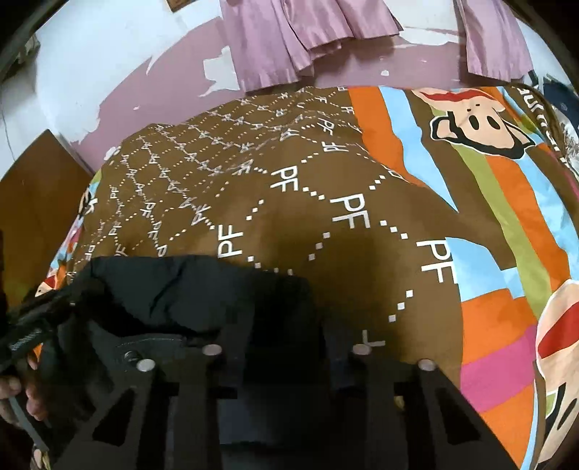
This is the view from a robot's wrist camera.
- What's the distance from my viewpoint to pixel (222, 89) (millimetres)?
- About 571 millimetres from the camera.
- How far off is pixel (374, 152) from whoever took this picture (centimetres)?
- Roughly 30.0 centimetres.
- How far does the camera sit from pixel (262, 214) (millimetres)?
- It's roughly 184 millimetres from the lens.
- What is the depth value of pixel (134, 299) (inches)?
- Looks like 5.4 inches.
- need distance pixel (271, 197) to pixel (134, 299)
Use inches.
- approx 5.5 inches
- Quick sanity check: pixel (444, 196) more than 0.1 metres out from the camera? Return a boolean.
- true
